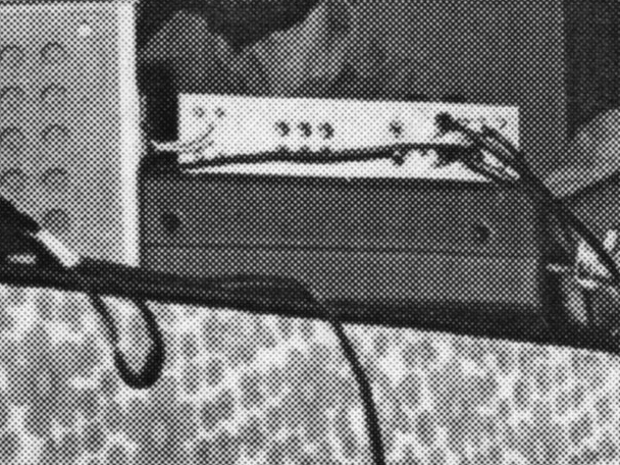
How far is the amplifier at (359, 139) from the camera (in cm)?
240.0
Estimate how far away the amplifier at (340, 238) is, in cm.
175.0
